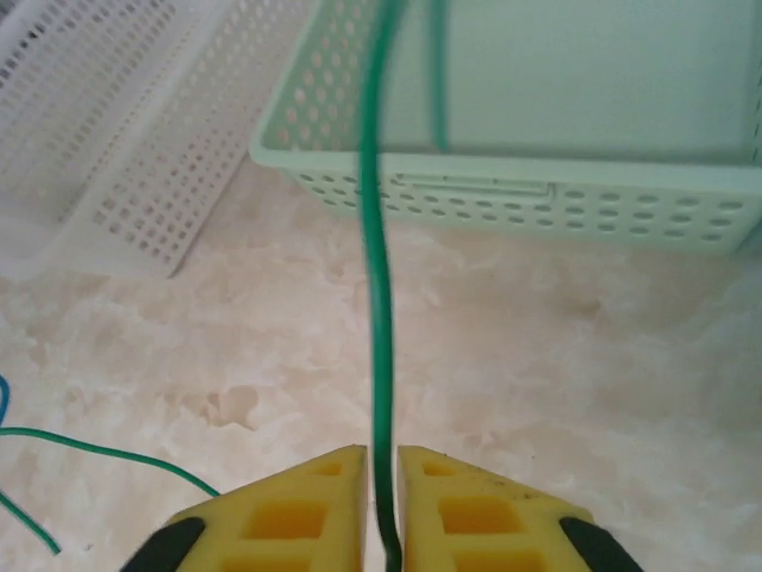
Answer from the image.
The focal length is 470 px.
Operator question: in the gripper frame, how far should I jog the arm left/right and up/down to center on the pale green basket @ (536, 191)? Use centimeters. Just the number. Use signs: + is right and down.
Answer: 6.7, -2.3
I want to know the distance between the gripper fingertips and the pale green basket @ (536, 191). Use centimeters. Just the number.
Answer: 15.1
